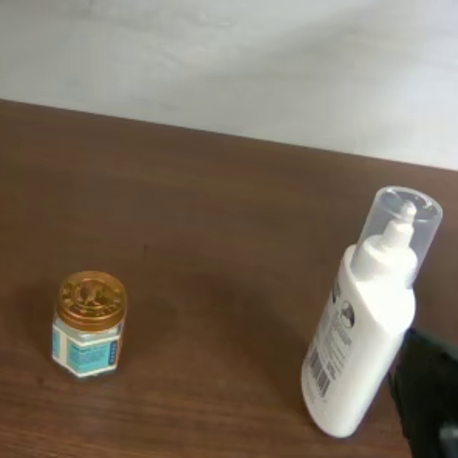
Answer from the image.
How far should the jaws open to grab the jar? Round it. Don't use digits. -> Four centimetres.
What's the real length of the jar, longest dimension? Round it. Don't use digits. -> Six centimetres.
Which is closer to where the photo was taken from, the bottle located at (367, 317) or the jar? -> The bottle.
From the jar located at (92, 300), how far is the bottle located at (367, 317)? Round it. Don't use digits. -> Fourteen centimetres.
